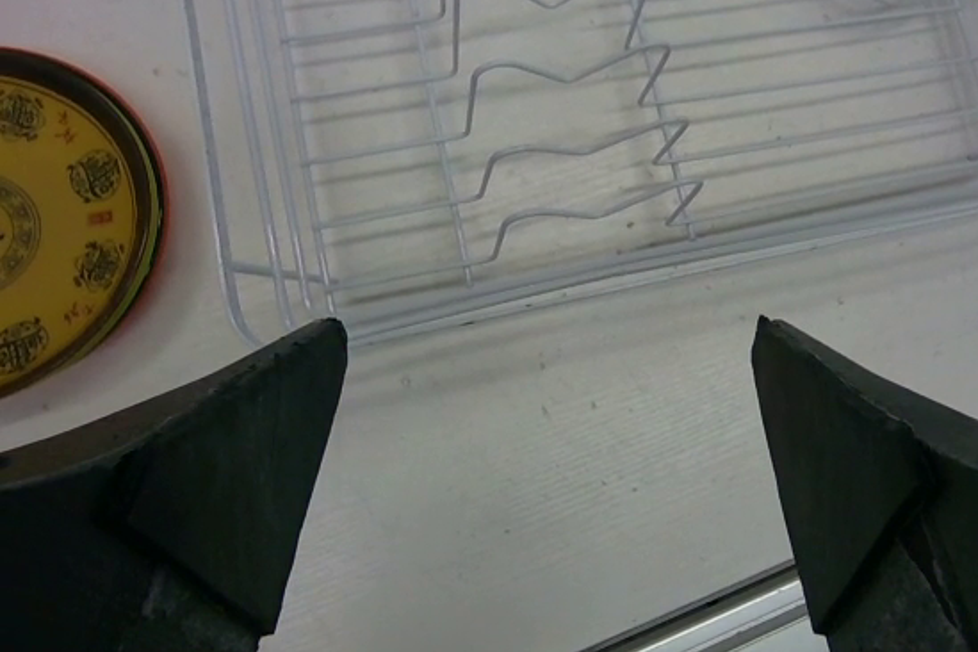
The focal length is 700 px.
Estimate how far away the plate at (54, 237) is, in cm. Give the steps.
Actual span ≈ 12.3 cm
Opposite edges: (82, 73), (82, 357)
Apparent span = 357 - 73 = 284 px
Depth = focal length × actual span / apparent span = 700 × 12.3 / 284 = 30.3 cm
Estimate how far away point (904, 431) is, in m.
0.085
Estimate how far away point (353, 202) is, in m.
0.337
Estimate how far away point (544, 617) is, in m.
0.327
